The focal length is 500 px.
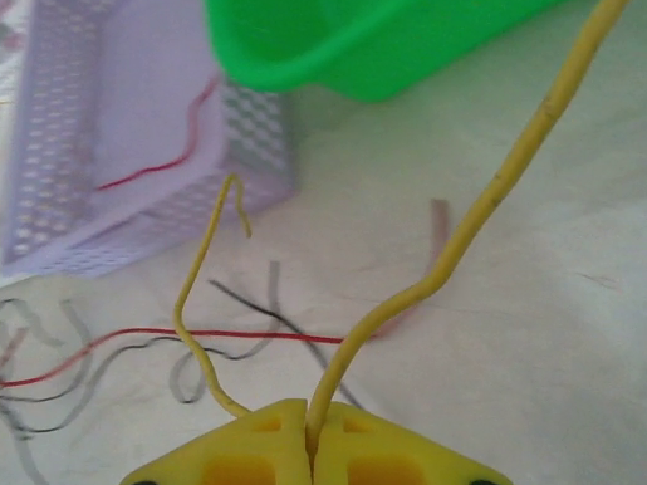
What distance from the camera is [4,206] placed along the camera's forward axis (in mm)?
406

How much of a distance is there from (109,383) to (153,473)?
382 millimetres

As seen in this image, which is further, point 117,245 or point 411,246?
point 117,245

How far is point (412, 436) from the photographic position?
77 millimetres

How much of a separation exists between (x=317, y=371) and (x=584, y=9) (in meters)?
0.248

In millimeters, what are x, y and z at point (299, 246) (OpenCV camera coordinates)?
(-16, 3, 329)

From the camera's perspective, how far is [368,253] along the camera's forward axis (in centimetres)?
29.9

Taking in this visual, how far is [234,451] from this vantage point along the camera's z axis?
7.2 cm

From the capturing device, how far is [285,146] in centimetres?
33.4

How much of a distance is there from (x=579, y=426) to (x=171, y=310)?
0.934ft

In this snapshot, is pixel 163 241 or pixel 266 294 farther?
pixel 163 241

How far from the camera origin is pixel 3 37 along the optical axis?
544mm

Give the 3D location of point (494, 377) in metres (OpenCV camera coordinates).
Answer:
(0.084, 0.066, 0.245)

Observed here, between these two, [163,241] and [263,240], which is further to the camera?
[163,241]

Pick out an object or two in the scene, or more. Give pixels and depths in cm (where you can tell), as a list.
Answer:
- green basket (411, 14): 21.6 cm
- yellow cable (537, 126)

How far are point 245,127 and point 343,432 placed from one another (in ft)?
0.778

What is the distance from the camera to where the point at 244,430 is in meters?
0.079

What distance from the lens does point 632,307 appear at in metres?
0.221
